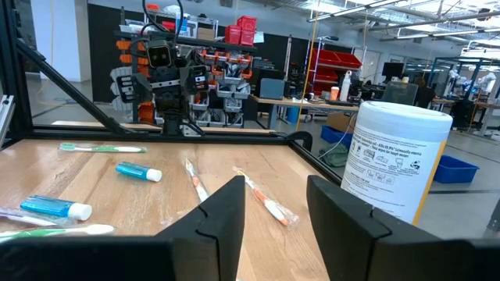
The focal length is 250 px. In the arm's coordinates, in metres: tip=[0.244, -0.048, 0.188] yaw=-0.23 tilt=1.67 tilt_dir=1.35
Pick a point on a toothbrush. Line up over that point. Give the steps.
Toothbrush: pixel (94, 229)
Going straight down, the gripper lands: below the image
Offset right in the image ~ -0.204 m
Offset up in the image ~ 0.196 m
Image right, in the arm's axes = (cos(yaw), sin(yaw)) = (cos(-0.23), sin(-0.23)) = (0.974, -0.228)
Image up, in the arm's axes = (-sin(yaw), cos(yaw)) = (0.228, 0.974)
Move = offset right * image right + offset up * image up = -0.204 * (0.974, -0.228) + 0.196 * (0.228, 0.974) = (-0.154, 0.237) m
New position = tip + move = (0.244, -0.048) + (-0.154, 0.237) = (0.090, 0.189) m
Distance to move = sqrt((-0.154)**2 + 0.237**2) = 0.283 m
Lined up before moving (within 0.02 m)? 0.283 >= 0.02, so no
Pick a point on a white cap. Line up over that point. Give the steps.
White cap: pixel (80, 210)
Going straight down, the gripper lands: below the image
Offset right in the image ~ -0.238 m
Offset up in the image ~ 0.222 m
Image right, in the arm's axes = (cos(yaw), sin(yaw)) = (cos(-0.23), sin(-0.23)) = (0.974, -0.228)
Image up, in the arm's axes = (-sin(yaw), cos(yaw)) = (0.228, 0.974)
Move = offset right * image right + offset up * image up = -0.238 * (0.974, -0.228) + 0.222 * (0.228, 0.974) = (-0.181, 0.270) m
New position = tip + move = (0.244, -0.048) + (-0.181, 0.270) = (0.063, 0.222) m
Distance to move = sqrt((-0.181)**2 + 0.270**2) = 0.325 m
Lined up before moving (within 0.02 m)? 0.325 >= 0.02, so no
